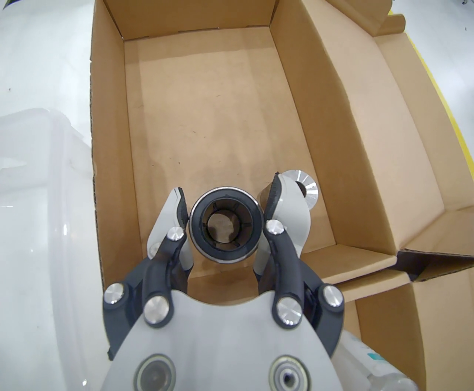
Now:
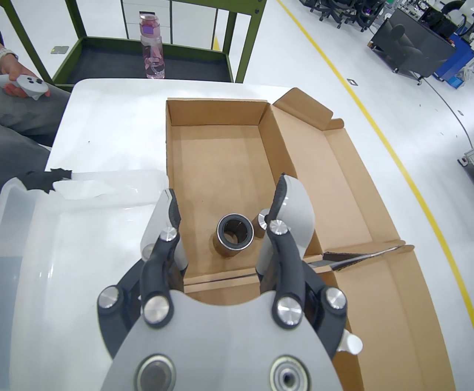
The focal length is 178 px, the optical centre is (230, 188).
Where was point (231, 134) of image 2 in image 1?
[224, 45]
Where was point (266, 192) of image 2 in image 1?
[286, 140]
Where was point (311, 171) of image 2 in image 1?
[370, 97]
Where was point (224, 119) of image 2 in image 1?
[210, 18]
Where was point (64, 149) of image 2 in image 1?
out of view
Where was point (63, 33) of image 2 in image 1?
out of view
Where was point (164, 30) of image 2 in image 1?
out of view
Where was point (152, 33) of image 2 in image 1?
out of view
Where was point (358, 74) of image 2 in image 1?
out of view
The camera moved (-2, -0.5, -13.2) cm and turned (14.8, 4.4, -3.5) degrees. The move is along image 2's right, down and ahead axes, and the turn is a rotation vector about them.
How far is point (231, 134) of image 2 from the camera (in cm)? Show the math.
Match in image 1: (224, 45)
Lens distortion: too large to triangulate
Depth ~ 39.9 cm
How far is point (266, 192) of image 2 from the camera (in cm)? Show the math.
Match in image 1: (286, 140)
Lens distortion: small
Corrected for the turn = (286, 140) rotated by (-14.8, -4.4, 3.5) degrees = (271, 190)
Disparity in x = 271 - 266 = 5 px, too small to triangulate
Depth ~ 35.0 cm
